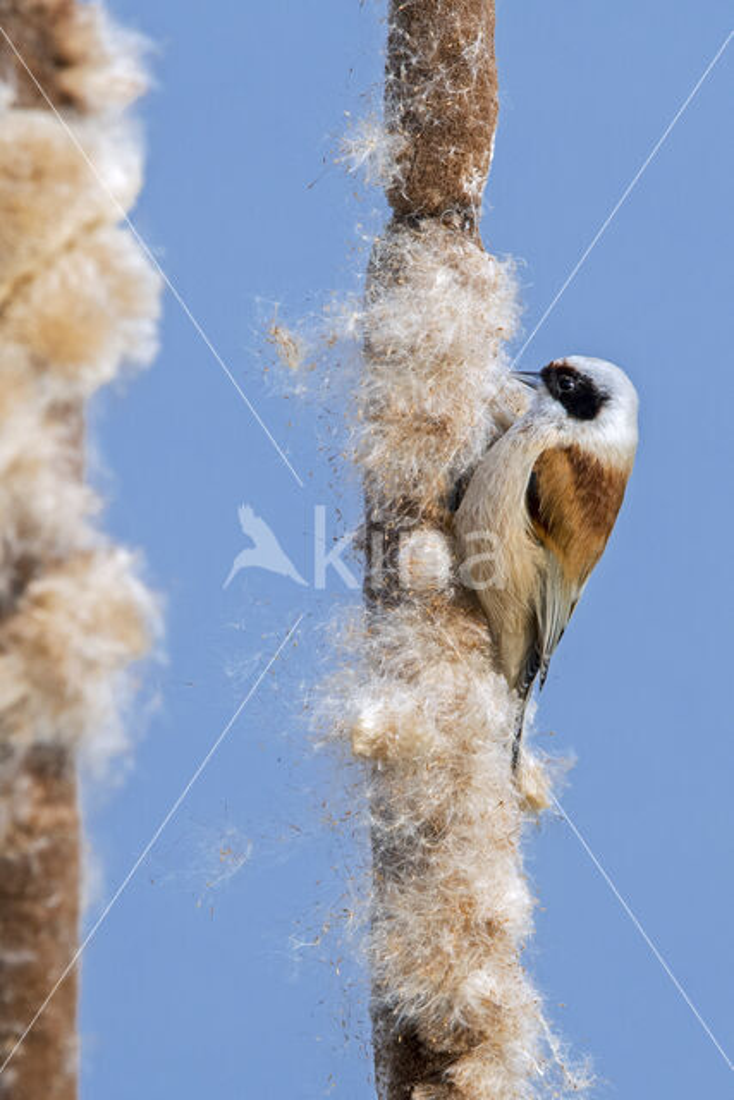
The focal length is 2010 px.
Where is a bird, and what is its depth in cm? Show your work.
Location: (547, 511)
Opposite edges: (513, 769), (588, 360)
Size in the image = √((588 - 513)² + (769 - 360)²) = 416 px
True size ≈ 9.8 cm
Depth = focal length · true size / size in the image = 2010 · 9.8 / 416 = 47.4 cm
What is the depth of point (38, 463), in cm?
35.4
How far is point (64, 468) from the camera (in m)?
0.36
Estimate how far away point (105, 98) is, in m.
0.37
